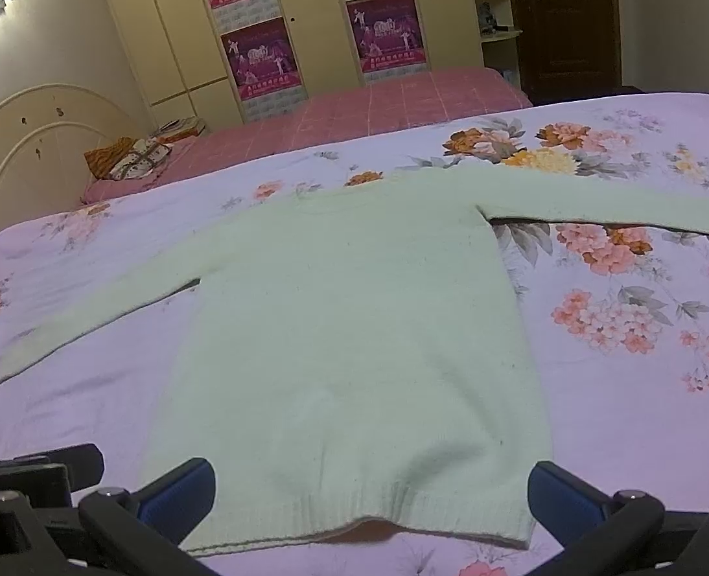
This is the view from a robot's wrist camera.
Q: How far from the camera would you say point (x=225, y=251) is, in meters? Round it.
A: I'd estimate 0.67 m.
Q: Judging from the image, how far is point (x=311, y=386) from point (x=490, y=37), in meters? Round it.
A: I get 3.00 m.
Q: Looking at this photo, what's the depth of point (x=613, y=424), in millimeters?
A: I'd estimate 324 mm.
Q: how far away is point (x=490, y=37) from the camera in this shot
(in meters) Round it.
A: Somewhere near 2.73 m.
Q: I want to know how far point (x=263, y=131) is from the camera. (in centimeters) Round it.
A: The camera is 218 cm from point (x=263, y=131).
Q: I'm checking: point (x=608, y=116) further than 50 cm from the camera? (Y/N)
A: Y
